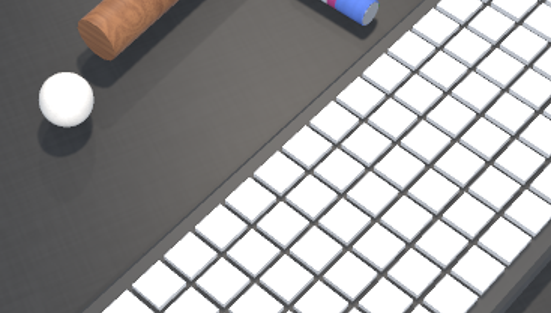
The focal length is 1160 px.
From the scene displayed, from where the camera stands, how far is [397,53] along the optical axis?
55.6cm

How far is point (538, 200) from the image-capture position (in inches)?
19.99

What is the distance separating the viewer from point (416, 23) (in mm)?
570

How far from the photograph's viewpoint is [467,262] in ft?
1.608

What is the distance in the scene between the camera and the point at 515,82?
0.549 metres

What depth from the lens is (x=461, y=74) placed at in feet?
1.802
